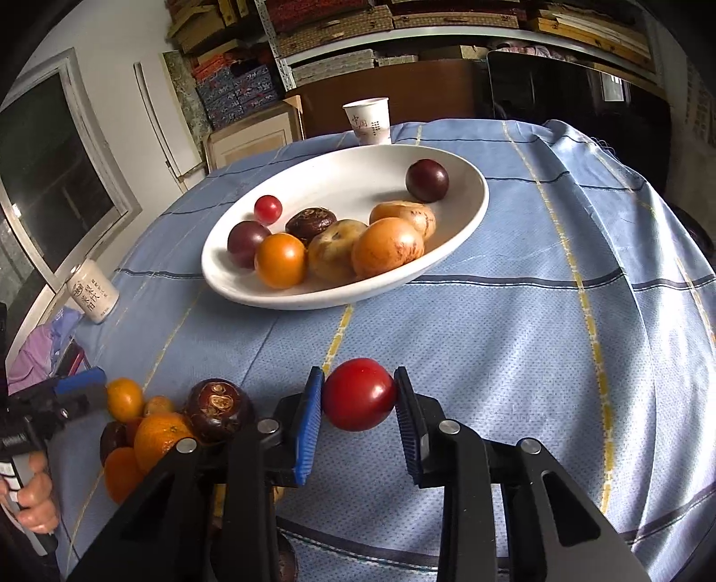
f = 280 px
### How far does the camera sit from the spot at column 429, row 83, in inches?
About 33.2in from the camera.

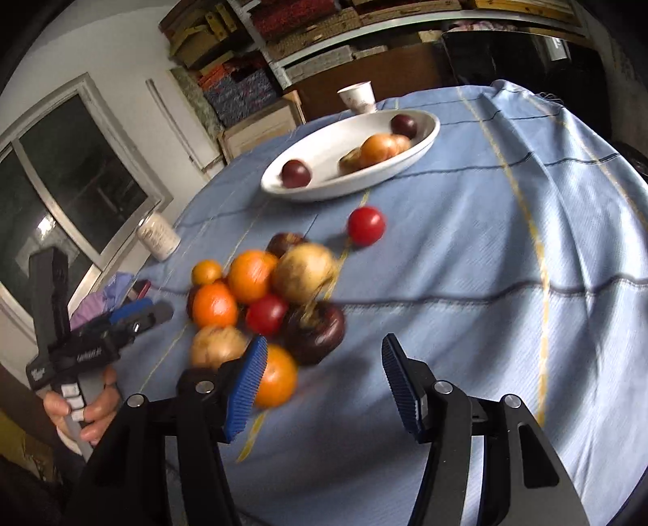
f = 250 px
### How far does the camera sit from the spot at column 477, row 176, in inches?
About 8.0in from the camera.

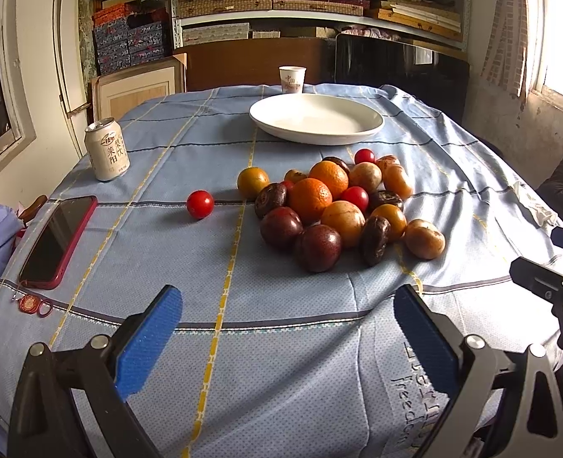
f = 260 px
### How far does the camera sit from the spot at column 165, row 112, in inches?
About 22.7in from the camera.

